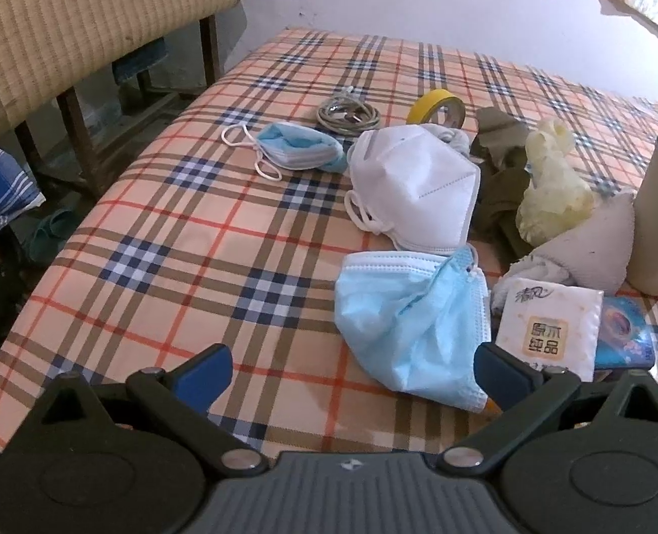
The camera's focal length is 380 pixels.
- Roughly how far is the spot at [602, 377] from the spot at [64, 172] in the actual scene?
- approximately 120.2 cm
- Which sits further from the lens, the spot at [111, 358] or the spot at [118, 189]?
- the spot at [118, 189]
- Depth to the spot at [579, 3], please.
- approximately 69.6 cm
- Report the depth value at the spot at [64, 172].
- approximately 86.6 cm
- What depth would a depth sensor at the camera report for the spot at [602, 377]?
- approximately 16.9 cm
